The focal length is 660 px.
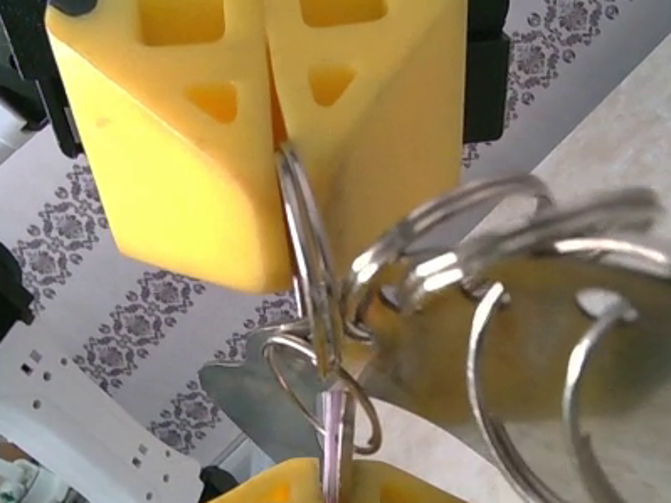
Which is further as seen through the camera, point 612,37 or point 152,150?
point 612,37

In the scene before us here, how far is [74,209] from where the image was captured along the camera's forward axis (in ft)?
2.47

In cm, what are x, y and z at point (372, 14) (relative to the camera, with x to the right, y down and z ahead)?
(0.5, -3.0, 8.2)

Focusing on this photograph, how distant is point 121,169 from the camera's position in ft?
0.26

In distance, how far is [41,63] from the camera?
13.3 cm

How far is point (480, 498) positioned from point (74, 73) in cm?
45.6

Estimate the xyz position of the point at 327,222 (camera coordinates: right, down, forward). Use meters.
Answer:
(-0.001, -0.003, 0.068)

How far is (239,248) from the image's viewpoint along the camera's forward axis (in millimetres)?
72

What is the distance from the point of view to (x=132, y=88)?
0.233 feet

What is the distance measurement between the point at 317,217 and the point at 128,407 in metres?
0.87

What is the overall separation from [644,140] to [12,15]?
559 millimetres

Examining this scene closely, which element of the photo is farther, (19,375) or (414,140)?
(19,375)

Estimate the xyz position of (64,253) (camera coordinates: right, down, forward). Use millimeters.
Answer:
(-317, 2, 773)

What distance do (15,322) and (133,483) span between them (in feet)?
0.46

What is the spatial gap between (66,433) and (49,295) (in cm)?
40.5

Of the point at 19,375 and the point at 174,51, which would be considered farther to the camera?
the point at 19,375

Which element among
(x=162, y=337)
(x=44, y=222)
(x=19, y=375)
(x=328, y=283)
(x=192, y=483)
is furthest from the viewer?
(x=162, y=337)

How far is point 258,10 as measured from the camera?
0.253ft

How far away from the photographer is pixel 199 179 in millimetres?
70

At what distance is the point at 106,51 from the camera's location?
0.241 ft

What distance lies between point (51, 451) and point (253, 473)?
38.1 cm

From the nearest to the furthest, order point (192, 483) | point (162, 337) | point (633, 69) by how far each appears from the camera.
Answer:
point (192, 483)
point (633, 69)
point (162, 337)

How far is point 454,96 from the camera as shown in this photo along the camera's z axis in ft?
0.27
